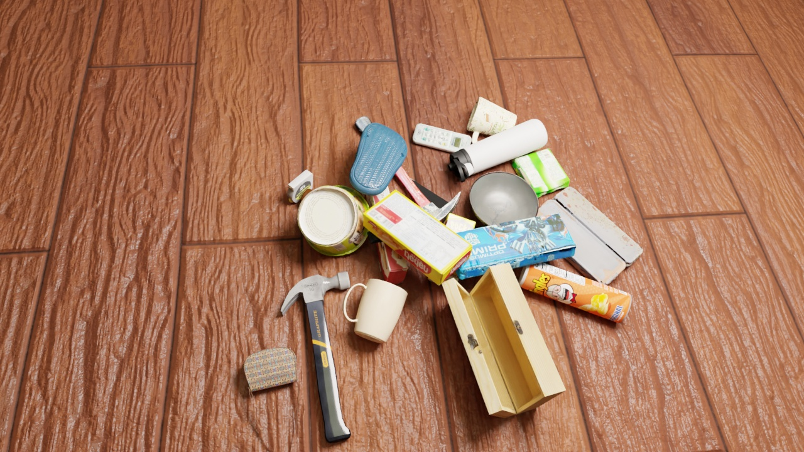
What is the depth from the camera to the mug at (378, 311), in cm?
108.5
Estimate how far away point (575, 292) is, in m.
1.123
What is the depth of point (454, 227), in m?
1.172
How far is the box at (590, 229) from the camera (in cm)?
123.7
